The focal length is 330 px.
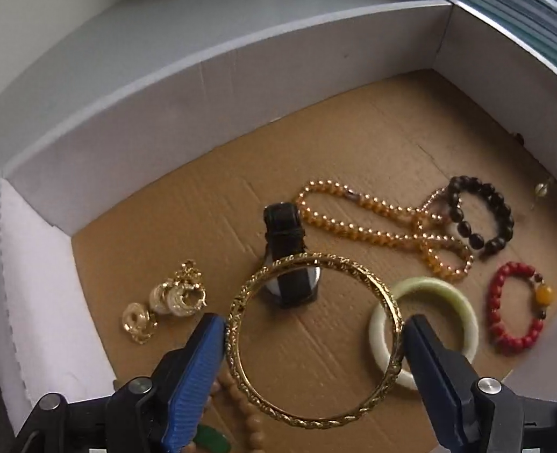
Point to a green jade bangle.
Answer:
(465, 313)

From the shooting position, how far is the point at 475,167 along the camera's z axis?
0.274 meters

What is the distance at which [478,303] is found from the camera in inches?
8.28

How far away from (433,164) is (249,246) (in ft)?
0.594

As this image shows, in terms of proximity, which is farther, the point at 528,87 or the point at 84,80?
the point at 84,80

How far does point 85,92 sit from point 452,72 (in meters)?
0.479

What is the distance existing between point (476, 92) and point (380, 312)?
28.9cm

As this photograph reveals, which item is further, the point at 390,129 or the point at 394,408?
the point at 390,129

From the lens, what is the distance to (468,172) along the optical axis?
0.271 metres

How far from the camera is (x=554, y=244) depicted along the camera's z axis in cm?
22.9

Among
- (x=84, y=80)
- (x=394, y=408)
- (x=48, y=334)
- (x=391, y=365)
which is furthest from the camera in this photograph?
(x=84, y=80)

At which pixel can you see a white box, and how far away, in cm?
[229, 55], 22.1 cm

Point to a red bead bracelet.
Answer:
[497,302]

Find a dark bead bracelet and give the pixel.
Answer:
(493, 211)

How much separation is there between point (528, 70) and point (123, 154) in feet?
1.261

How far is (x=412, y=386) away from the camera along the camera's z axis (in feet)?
0.599

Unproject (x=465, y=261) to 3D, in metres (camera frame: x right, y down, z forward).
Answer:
(0.145, 0.027, 0.226)

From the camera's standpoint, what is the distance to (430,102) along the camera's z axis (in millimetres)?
319

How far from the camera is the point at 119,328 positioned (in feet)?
0.715

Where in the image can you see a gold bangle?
(250, 302)

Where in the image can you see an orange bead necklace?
(369, 228)

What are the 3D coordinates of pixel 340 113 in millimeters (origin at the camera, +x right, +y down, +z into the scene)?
(59, -112, 310)

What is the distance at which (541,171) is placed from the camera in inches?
10.64
